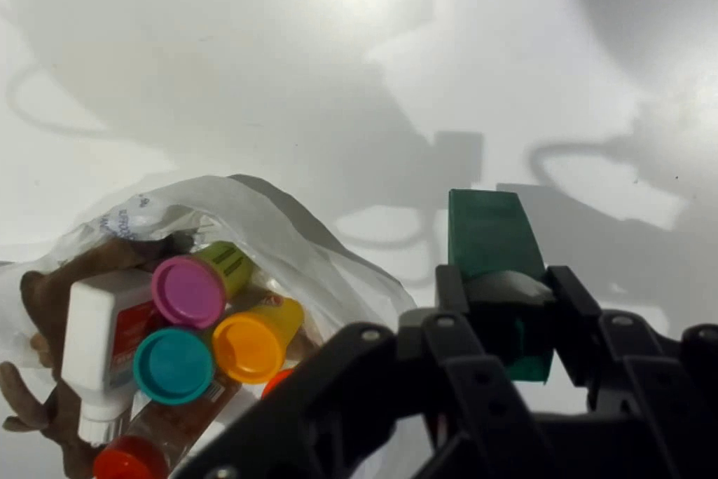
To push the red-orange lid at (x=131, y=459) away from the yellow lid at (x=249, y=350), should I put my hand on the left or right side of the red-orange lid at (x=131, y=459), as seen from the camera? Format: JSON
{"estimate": "right"}

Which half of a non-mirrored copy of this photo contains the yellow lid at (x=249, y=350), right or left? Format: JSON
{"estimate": "left"}

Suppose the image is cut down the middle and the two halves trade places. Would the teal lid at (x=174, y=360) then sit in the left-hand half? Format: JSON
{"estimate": "no"}

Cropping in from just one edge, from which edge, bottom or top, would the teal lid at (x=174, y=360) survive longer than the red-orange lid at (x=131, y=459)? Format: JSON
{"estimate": "bottom"}

